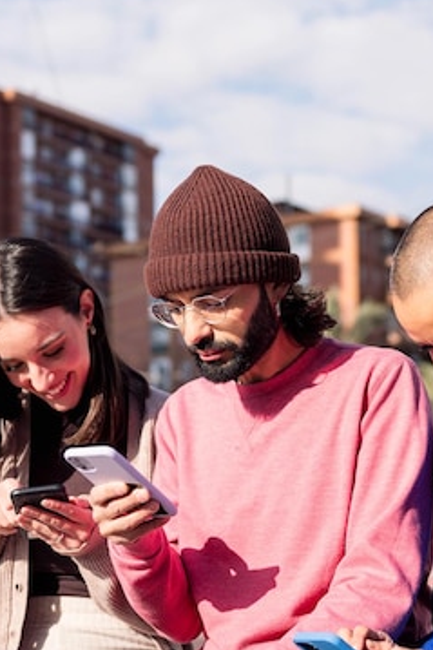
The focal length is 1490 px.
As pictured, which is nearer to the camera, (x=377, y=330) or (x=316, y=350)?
(x=316, y=350)

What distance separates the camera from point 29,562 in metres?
3.78

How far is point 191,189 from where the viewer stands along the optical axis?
3323mm

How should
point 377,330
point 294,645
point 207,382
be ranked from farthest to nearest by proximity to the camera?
1. point 377,330
2. point 207,382
3. point 294,645

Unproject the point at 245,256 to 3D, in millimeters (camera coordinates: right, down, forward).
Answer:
(63, -149, 3218)

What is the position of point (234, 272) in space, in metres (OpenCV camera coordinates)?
(0.04, -0.11, 3.20)

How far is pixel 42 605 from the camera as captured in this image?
378 centimetres

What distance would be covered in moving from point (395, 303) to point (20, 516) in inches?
44.0

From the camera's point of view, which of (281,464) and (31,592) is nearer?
(281,464)

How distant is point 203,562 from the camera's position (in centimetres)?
325

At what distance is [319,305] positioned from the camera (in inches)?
132

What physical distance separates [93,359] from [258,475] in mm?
874

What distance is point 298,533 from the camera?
10.2ft

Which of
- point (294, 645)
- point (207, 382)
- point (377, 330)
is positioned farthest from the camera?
point (377, 330)

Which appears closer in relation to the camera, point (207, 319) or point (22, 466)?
point (207, 319)

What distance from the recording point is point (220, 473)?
10.7ft

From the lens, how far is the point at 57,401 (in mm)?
3894

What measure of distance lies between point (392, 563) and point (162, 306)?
0.78 metres

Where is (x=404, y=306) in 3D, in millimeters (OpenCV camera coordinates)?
(353, -34, 2777)

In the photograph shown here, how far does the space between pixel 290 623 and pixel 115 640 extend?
697mm

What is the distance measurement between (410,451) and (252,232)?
0.59m

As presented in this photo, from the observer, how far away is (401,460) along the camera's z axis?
121 inches

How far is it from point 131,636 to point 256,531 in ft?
2.09
